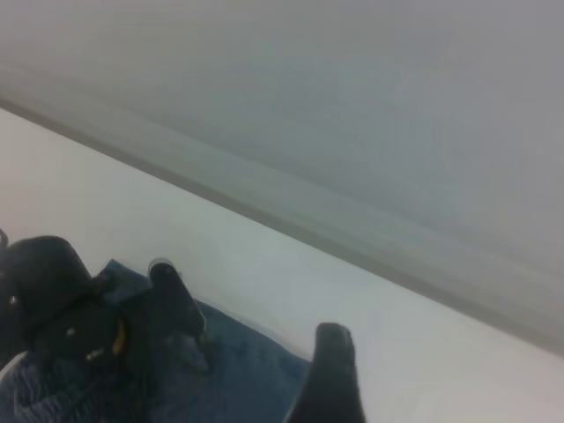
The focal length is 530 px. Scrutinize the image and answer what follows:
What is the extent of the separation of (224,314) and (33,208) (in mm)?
298

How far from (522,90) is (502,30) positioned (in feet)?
0.22

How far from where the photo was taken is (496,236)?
26.32 inches

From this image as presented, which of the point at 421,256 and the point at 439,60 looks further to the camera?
the point at 421,256

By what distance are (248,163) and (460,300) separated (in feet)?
1.14

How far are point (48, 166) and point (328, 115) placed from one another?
40.5 cm

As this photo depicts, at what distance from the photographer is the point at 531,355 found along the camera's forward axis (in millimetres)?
669

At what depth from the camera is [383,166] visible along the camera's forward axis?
64.6cm

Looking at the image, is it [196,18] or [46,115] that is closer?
[196,18]

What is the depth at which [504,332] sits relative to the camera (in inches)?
26.68

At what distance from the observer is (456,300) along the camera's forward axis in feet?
2.39

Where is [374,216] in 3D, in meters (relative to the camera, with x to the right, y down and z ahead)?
(0.134, 0.001, 0.742)

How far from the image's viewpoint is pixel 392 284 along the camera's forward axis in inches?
27.48

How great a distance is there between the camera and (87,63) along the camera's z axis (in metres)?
0.72

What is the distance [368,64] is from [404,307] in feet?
1.05

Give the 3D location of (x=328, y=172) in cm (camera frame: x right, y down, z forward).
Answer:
(6.7, -5.7, 69.8)

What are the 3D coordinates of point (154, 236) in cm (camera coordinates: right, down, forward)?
(-16.2, 2.8, 71.2)

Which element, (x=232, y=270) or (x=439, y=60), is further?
(x=232, y=270)

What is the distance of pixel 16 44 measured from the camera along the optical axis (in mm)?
750

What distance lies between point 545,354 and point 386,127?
35.2cm

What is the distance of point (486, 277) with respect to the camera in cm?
73.1
